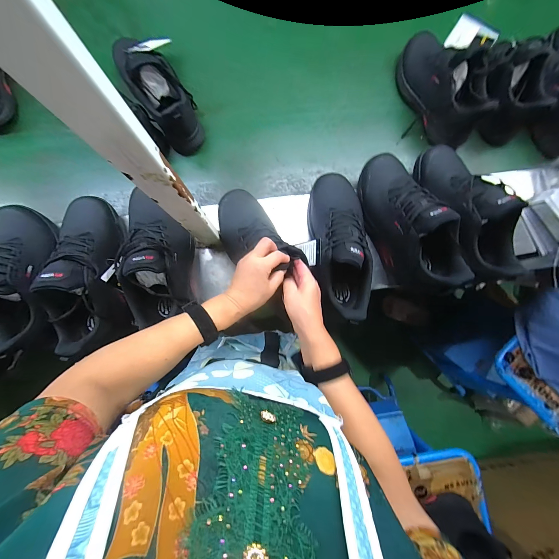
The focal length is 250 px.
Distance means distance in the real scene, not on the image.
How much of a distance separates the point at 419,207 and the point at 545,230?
1.028ft

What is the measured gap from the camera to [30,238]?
494mm

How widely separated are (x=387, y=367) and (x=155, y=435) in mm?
1229

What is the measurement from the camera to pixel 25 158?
0.623 metres

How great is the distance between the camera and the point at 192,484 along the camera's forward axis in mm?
149

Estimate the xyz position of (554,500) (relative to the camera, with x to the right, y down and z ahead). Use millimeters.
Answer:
(1047, 843, 960)

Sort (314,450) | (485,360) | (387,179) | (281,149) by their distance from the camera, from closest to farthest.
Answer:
(314,450) → (387,179) → (281,149) → (485,360)

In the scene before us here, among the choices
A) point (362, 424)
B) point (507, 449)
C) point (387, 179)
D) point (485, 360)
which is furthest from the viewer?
point (507, 449)

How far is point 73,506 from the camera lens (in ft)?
0.438

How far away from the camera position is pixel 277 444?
0.187 m

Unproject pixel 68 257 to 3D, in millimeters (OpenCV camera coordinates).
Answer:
(-361, -37, 431)

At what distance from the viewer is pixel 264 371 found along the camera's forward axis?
32.7 cm

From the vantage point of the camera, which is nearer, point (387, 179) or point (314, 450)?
point (314, 450)

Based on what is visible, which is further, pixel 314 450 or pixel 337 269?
pixel 337 269

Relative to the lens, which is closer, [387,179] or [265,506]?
[265,506]

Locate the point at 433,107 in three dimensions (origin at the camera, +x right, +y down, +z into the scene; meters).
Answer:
(0.356, -0.398, 0.582)

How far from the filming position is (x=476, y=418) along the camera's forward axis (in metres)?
1.175

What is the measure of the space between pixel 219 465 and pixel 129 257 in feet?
1.229

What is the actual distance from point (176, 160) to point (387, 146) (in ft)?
1.690

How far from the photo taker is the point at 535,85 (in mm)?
558

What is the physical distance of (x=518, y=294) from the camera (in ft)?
3.962

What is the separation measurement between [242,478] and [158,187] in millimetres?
280

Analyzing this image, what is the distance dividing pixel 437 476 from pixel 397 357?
1.921 feet
